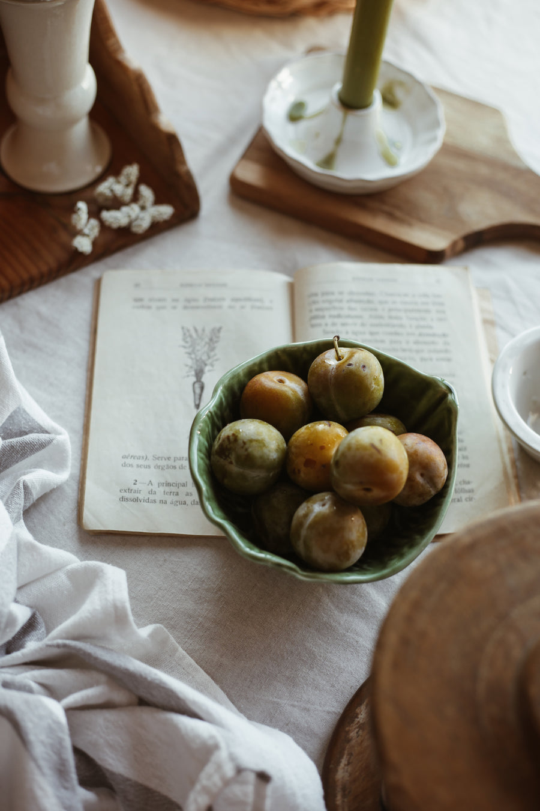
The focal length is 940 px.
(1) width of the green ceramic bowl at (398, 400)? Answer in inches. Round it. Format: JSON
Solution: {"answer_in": 5}
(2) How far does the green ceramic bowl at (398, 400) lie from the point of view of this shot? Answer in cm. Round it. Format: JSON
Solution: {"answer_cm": 52}
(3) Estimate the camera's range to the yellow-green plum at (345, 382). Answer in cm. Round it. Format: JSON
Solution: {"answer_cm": 48}
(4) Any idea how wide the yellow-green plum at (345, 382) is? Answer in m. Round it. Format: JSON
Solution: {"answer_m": 0.04}
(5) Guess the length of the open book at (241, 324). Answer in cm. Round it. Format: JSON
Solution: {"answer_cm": 25}
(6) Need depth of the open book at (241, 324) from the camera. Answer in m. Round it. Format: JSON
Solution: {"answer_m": 0.61}
